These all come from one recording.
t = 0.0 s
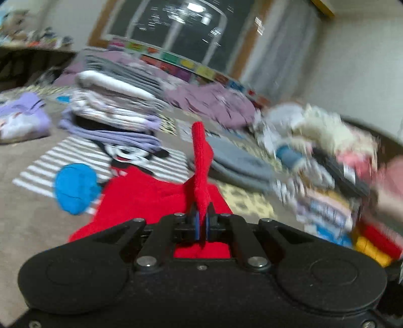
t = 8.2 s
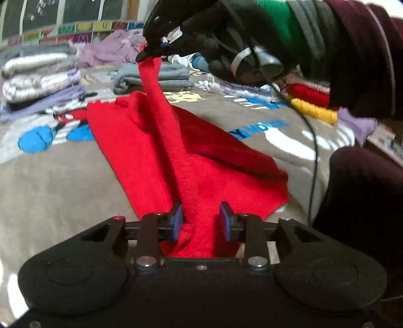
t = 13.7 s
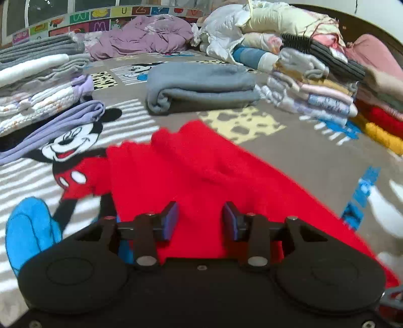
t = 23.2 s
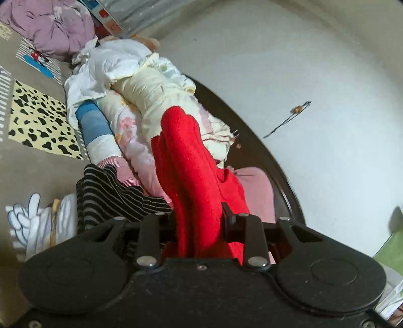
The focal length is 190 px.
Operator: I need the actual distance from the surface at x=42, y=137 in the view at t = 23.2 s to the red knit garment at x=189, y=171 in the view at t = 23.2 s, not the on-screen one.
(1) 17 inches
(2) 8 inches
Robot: (1) 17 inches
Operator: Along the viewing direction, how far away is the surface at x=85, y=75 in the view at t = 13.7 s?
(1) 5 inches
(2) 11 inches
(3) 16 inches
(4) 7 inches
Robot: (2) 11 inches
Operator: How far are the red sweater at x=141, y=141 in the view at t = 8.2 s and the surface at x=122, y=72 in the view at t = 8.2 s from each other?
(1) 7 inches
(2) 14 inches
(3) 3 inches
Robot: (2) 14 inches
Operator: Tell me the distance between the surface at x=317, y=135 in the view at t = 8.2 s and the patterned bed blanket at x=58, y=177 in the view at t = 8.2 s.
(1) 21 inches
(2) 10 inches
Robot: (1) 21 inches
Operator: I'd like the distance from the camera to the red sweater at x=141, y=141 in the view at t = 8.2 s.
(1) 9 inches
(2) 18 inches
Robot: (1) 9 inches
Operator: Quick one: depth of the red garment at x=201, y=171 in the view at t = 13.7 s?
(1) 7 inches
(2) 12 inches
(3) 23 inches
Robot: (1) 7 inches
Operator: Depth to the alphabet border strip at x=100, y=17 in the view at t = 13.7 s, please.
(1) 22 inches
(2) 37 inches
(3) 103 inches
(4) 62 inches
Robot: (2) 37 inches
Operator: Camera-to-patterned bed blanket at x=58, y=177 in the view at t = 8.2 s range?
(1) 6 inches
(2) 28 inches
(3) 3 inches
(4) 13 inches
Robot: (1) 6 inches
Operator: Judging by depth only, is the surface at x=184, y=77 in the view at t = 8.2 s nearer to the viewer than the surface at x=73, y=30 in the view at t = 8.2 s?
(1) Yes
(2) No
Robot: (1) Yes
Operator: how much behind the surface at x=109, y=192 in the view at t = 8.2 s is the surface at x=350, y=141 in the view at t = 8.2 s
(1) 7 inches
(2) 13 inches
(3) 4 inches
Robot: (2) 13 inches
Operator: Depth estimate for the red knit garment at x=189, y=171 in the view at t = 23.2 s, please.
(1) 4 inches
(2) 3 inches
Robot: (1) 4 inches
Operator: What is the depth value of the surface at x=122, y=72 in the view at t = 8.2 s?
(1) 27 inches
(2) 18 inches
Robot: (2) 18 inches
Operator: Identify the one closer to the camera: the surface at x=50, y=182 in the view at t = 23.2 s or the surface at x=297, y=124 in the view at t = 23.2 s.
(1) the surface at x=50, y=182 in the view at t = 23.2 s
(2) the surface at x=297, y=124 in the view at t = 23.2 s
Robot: (1) the surface at x=50, y=182 in the view at t = 23.2 s
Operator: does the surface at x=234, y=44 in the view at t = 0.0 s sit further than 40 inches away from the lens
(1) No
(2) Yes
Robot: (2) Yes
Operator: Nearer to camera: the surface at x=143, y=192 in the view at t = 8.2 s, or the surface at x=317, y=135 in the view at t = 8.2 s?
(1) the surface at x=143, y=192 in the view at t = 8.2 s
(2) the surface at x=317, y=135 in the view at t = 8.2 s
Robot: (1) the surface at x=143, y=192 in the view at t = 8.2 s
